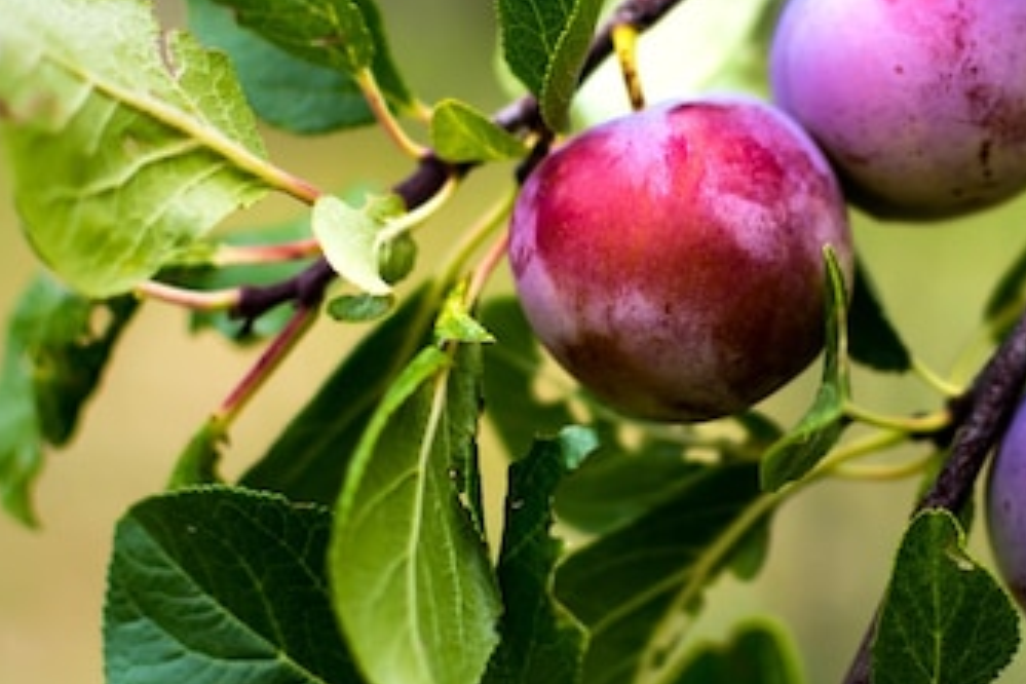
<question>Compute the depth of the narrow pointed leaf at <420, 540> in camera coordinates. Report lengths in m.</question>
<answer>0.384 m</answer>
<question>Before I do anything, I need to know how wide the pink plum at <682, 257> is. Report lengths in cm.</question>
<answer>4.2 cm</answer>
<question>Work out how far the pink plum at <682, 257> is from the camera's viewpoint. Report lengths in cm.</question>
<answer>41.3 cm</answer>
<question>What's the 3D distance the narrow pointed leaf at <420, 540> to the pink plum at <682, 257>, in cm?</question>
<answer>5.2 cm</answer>
